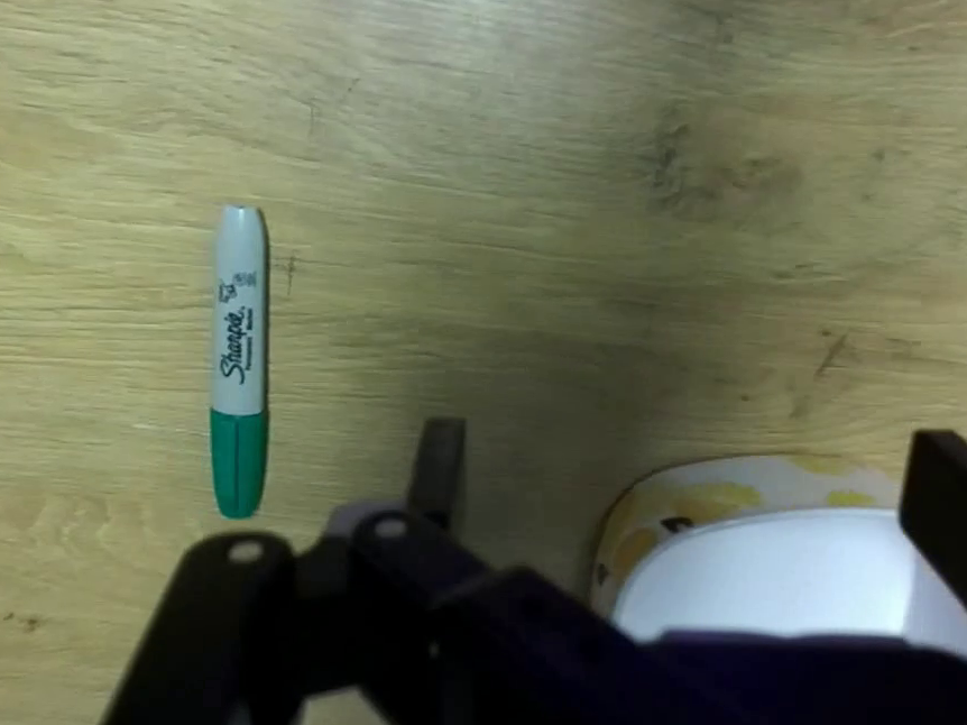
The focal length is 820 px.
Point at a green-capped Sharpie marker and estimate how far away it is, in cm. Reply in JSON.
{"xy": [241, 283], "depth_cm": 33.2}
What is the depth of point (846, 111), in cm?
33.7
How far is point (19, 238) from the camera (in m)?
0.332
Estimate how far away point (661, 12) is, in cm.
31.9
